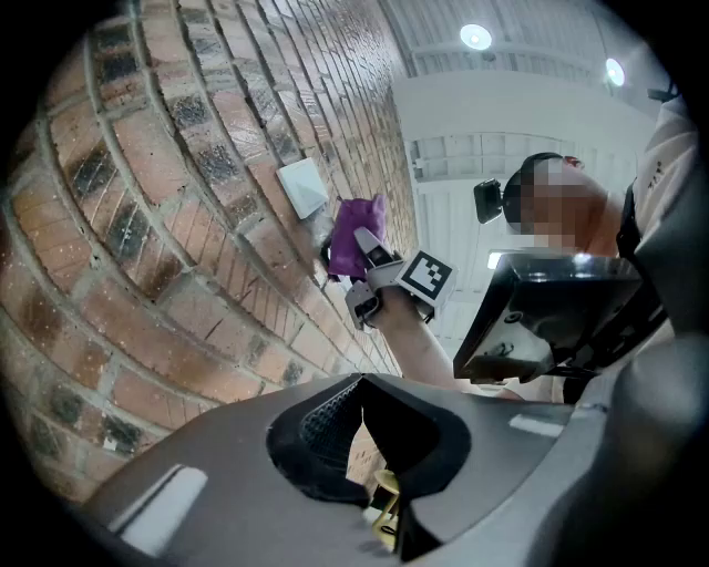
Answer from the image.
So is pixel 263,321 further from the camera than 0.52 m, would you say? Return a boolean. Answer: False
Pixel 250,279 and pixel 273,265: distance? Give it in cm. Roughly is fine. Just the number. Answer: 4
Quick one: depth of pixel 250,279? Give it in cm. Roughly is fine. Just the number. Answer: 20
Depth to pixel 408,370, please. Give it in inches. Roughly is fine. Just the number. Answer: 8
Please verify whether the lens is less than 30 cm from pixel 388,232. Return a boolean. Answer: False
